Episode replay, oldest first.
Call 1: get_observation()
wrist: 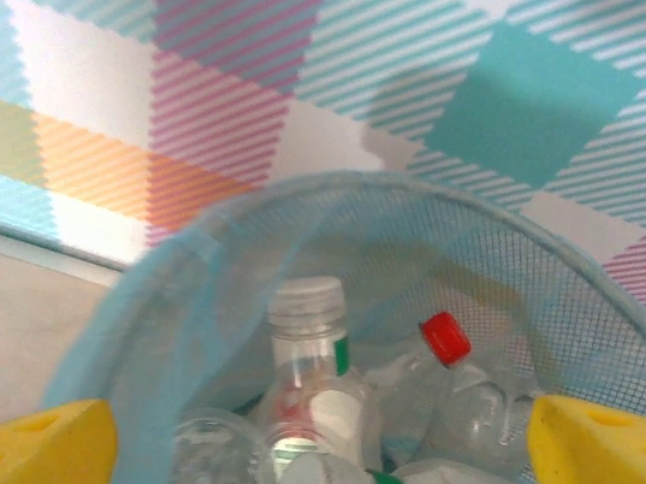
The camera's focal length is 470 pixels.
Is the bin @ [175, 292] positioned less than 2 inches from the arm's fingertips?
nope
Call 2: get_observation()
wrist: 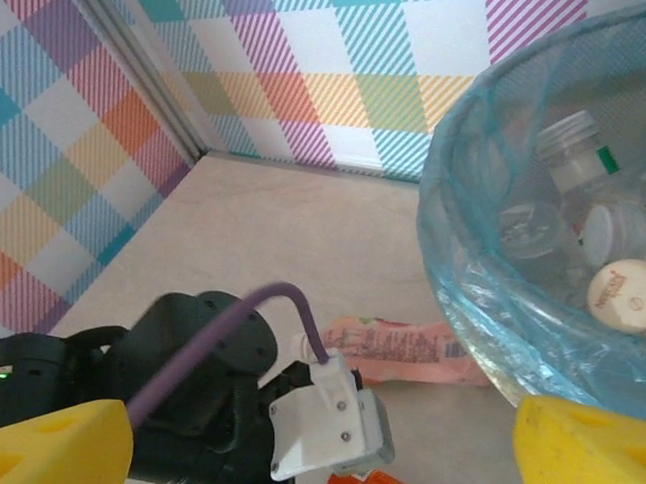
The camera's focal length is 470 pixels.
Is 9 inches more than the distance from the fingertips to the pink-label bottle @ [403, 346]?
nope
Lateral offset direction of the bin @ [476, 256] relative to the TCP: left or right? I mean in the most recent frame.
right
